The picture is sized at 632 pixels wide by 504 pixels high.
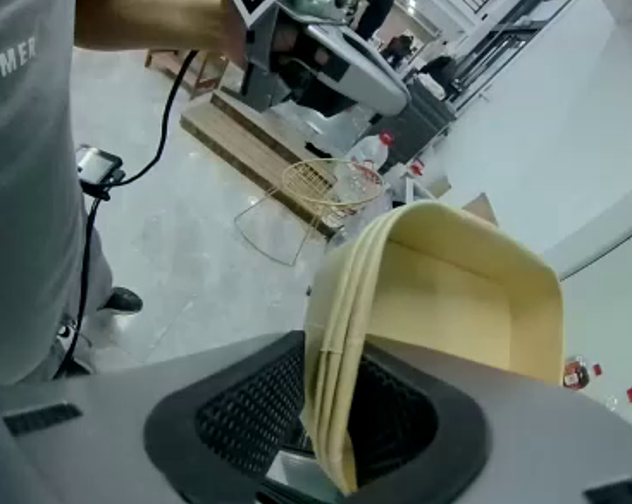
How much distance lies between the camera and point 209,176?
1.566 meters

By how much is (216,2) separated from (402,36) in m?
5.940

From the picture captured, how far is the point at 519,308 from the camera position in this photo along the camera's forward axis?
6.22 inches

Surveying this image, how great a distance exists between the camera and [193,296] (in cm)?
120.2

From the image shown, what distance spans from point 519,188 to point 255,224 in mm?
1613

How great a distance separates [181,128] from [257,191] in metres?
0.726

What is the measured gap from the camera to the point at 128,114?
54.26 inches

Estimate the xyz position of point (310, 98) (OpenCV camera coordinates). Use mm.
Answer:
(-6, -153, 232)

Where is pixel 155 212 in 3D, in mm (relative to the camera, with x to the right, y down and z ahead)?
(-858, -190, 1264)

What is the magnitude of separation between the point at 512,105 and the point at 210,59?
2549 millimetres

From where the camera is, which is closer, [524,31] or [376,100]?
[376,100]

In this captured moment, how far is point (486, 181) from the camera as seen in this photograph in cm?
156.1

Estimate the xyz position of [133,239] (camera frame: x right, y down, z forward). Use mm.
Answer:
(-892, -35, 1136)

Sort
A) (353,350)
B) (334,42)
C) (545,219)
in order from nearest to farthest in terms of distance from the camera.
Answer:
(353,350), (334,42), (545,219)

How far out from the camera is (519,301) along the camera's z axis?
0.158 meters

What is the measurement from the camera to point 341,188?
65.75 inches

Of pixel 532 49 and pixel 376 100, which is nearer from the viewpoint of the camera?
pixel 376 100

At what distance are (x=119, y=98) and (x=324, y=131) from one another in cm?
162.6

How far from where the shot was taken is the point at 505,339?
0.164 metres

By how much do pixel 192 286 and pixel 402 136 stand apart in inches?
79.24

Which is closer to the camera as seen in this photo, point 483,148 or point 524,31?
point 483,148

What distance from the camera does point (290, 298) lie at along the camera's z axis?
1.512 meters

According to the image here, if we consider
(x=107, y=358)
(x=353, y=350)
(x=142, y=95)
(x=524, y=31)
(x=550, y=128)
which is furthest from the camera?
(x=524, y=31)
